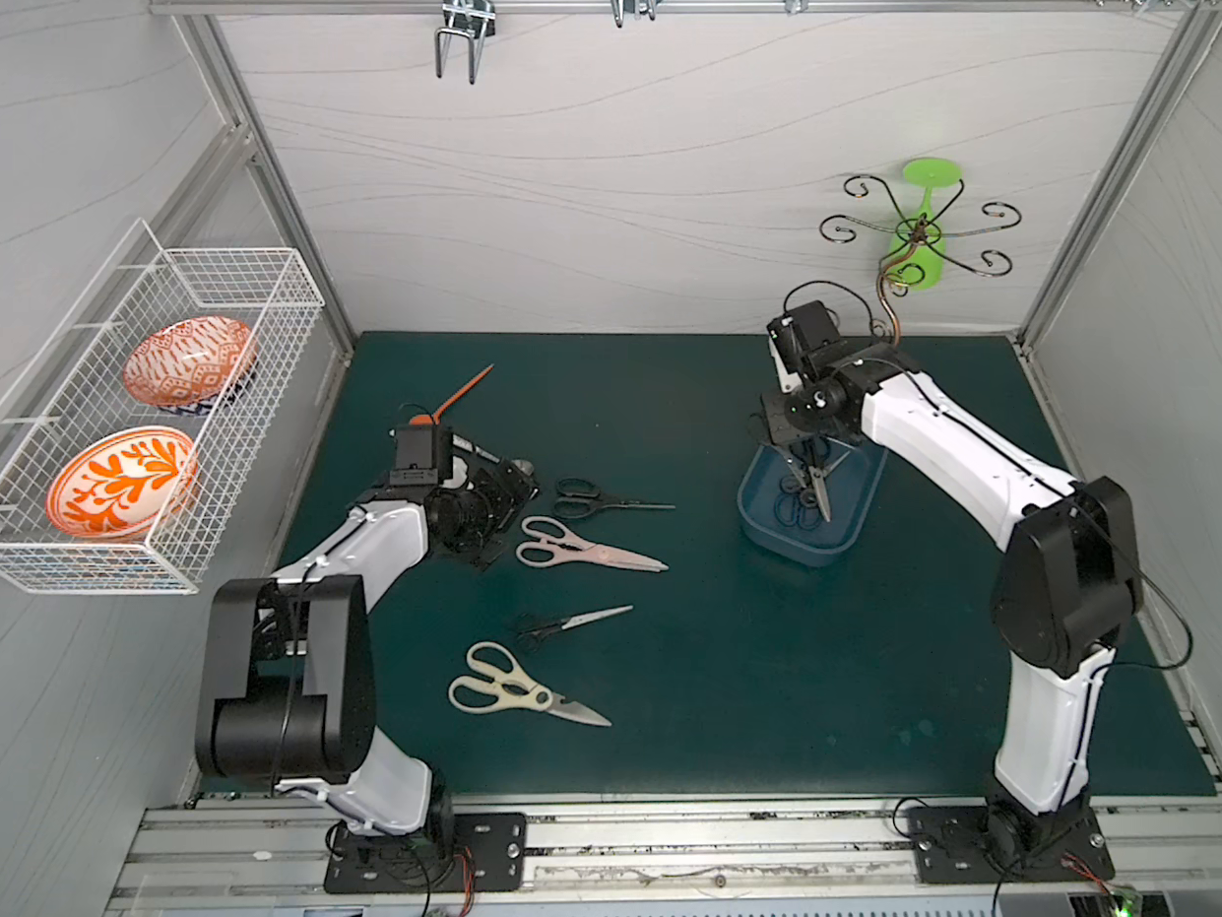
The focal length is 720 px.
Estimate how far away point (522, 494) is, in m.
0.851
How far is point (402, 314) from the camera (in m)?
1.231
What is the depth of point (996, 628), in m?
0.568
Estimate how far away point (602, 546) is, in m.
0.978
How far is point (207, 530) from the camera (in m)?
0.614
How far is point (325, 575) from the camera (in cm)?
50.4
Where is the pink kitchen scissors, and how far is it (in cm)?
(546, 543), 98.4 cm
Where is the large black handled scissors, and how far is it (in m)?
(577, 499), 1.030 m
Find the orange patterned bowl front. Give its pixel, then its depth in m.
(123, 484), 0.646 m
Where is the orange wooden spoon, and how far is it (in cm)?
(466, 389), 115.9 cm
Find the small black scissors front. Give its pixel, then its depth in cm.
(532, 631), 90.5 cm
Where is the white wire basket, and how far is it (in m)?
(125, 458), 0.648 m
